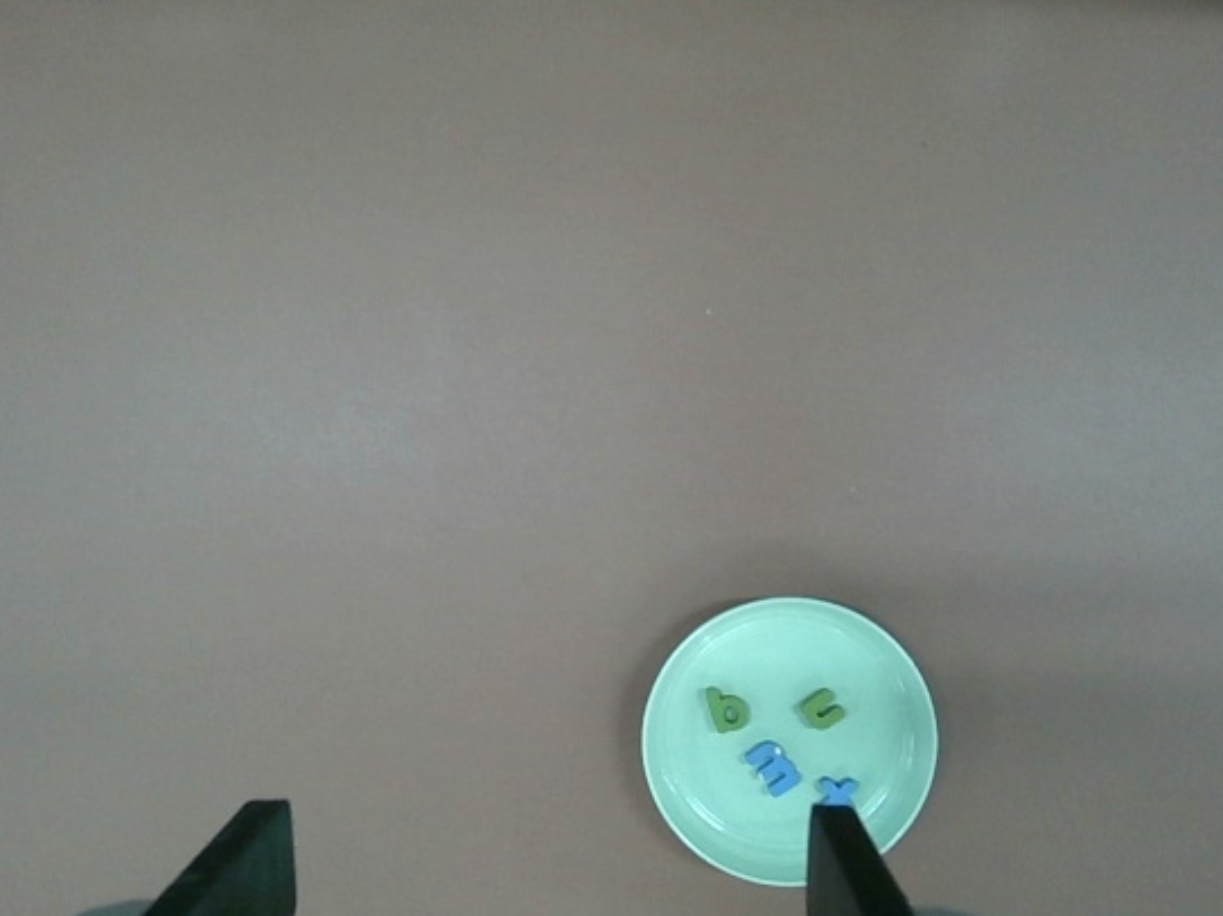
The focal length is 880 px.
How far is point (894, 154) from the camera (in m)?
0.61
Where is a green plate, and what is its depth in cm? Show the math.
Location: (779, 637)
Endpoints: (652, 793), (926, 682)
Span in pixels = √((926 − 652)² + (793 − 682)²) = 296 px
Actual span ≈ 20.1 cm
Depth = focal length × actual span / span in pixels = 880 × 20.1 / 296 = 59.8 cm
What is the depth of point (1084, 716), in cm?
61.5
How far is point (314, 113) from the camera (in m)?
0.62
